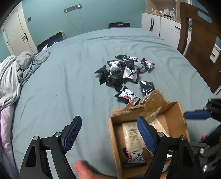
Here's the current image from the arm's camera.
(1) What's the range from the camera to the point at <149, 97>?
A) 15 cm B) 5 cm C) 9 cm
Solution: A) 15 cm
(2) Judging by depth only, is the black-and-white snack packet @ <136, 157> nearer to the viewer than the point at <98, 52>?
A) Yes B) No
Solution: A) Yes
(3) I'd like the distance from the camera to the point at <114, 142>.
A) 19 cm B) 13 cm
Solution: B) 13 cm
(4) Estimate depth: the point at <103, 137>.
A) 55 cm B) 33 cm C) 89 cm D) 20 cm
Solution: D) 20 cm
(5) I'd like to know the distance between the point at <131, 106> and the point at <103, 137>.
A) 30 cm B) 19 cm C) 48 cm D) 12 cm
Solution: D) 12 cm
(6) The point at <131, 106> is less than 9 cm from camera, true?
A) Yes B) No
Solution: B) No
